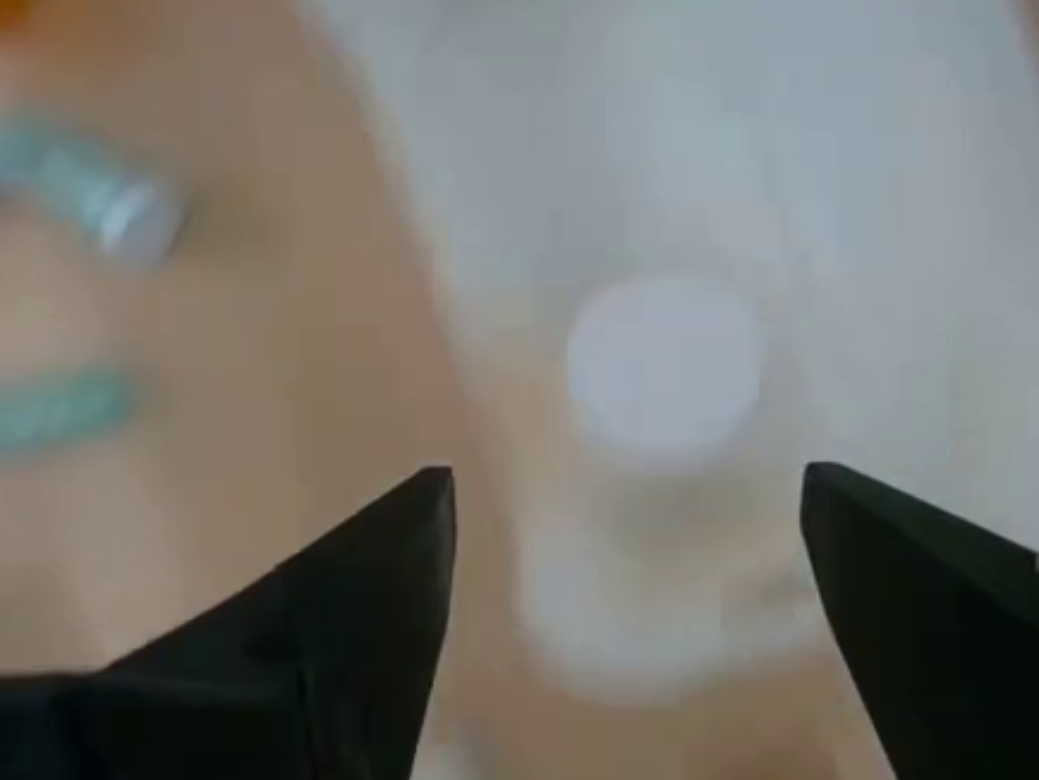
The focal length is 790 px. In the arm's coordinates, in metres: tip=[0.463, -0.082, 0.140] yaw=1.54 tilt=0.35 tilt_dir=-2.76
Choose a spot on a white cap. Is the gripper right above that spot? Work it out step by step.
White cap: at (666, 345)
Where the gripper would land: (661, 408)
Offset right in the picture ≈ 0.001 m
Offset up in the picture ≈ 0.020 m
Picture right, in the arm's axes = (cos(yaw), sin(yaw)) = (cos(1.54), sin(1.54)) = (0.031, 1.000)
Picture up, in the arm's axes = (-sin(yaw), cos(yaw)) = (-1.000, 0.031)
Move = offset right × picture right + offset up × picture up = 0.001 × (0.031, 1.000) + 0.020 × (-1.000, 0.031) = (-0.020, 0.002) m
New position = tip + move = (0.463, -0.082) + (-0.020, 0.002) = (0.443, -0.080) m
Length of the move = √((-0.020)² + 0.002²) = 0.02010 m
Lined up (within 0.02 m)? 0.02010 ≥ 0.02, so no
